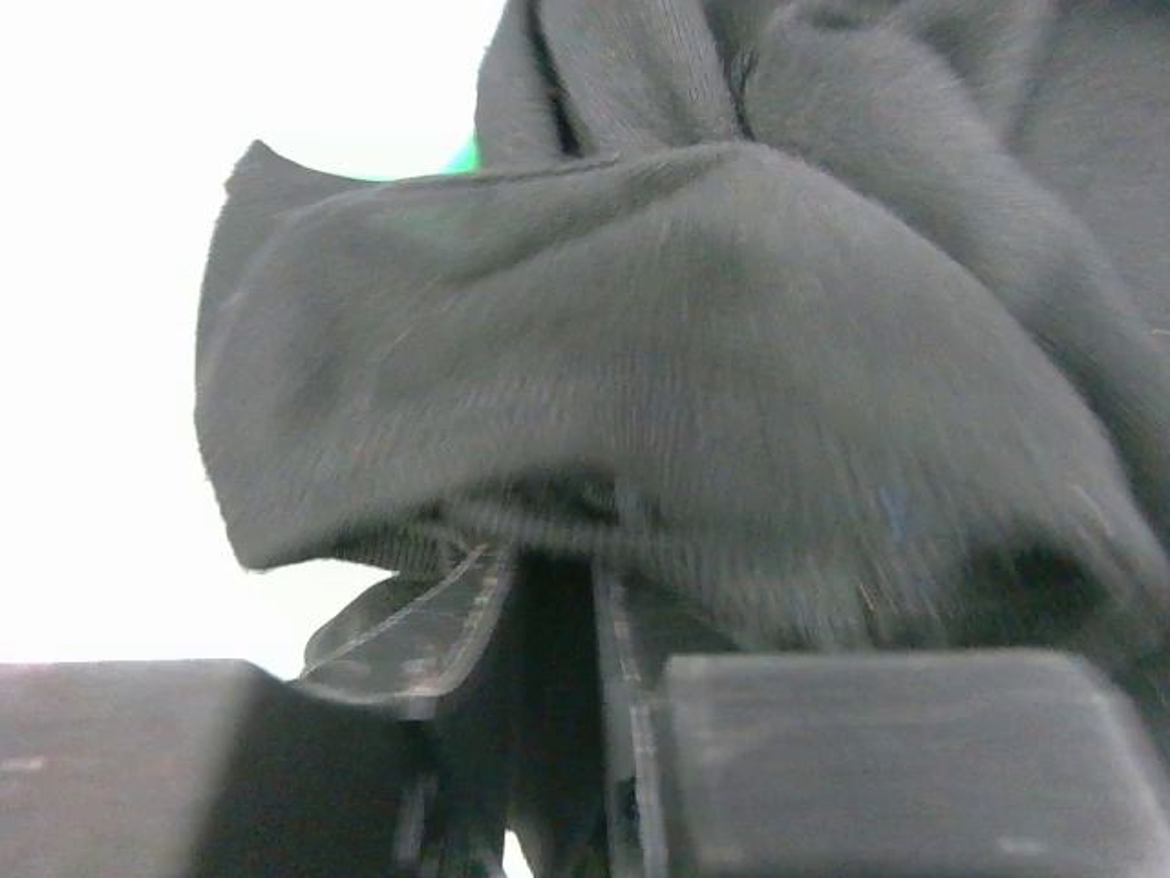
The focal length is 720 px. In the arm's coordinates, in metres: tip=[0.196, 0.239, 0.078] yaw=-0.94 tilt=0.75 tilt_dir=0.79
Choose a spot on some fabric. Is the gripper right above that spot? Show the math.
Fabric: at (781, 321)
Spot straight below the gripper: (560, 537)
Error right in the picture ≈ 0.039 m
Error up in the picture ≈ 0.042 m
Picture right, in the arm's axes = (cos(yaw), sin(yaw)) = (cos(-0.94), sin(-0.94)) = (0.590, -0.808)
Picture up, in the arm's axes = (-sin(yaw), cos(yaw)) = (0.808, 0.590)
Move = error right × picture right + error up × picture up = 0.039 × (0.590, -0.808) + 0.042 × (0.808, 0.590) = (0.057, -0.007) m
Target = tip + move = (0.196, 0.239) + (0.057, -0.007) = (0.253, 0.232) m
Length of the move = √(0.057² + (-0.007)²) = 0.057 m
Lined up (within 0.02 m)? 0.057 ≥ 0.02, so no
